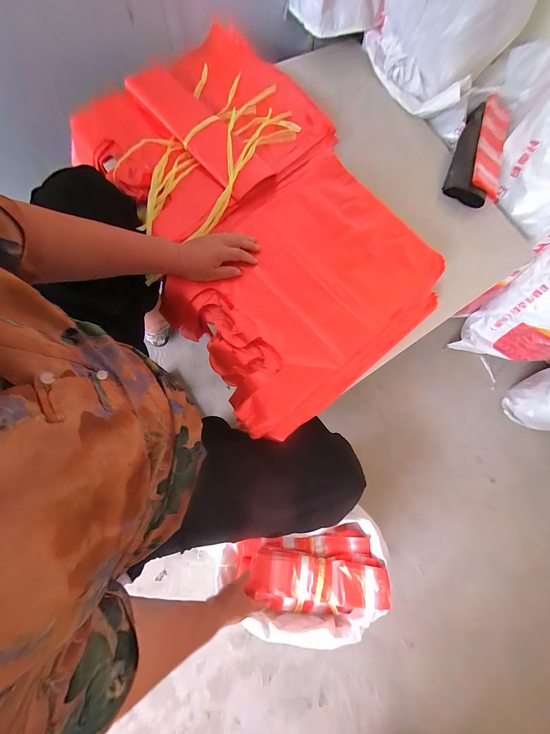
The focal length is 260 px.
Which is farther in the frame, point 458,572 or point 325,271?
point 458,572

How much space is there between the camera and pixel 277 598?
0.604 metres

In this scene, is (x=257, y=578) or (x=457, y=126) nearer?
(x=257, y=578)

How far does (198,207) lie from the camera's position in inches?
22.27

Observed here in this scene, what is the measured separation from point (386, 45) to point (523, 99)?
0.405 m

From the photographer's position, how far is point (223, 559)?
0.622 m

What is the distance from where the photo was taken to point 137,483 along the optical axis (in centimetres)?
26.9

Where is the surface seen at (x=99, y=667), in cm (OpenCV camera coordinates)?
(-14.7, 25.3, 22.1)

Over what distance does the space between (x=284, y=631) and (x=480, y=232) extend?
1.109 meters

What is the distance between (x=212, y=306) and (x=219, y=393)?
484 millimetres

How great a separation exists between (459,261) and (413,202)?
33.6cm

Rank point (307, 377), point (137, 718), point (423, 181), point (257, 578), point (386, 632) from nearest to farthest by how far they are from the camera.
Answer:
point (307, 377)
point (257, 578)
point (137, 718)
point (386, 632)
point (423, 181)

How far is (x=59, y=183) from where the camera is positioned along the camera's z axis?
1.526ft

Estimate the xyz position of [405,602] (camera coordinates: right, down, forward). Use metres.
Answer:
(0.424, 0.765, 0.857)

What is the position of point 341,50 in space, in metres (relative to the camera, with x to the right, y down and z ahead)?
(0.186, -0.882, 0.733)

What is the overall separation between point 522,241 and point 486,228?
10.3cm

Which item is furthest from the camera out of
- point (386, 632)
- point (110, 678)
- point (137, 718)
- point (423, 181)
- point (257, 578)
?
point (423, 181)

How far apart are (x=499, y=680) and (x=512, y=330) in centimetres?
112.4

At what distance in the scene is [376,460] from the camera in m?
0.917

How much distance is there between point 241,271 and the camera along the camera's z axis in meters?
0.527

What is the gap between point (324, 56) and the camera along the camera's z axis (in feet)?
2.506

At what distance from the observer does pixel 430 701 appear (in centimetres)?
81.4

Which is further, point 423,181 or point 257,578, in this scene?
point 423,181
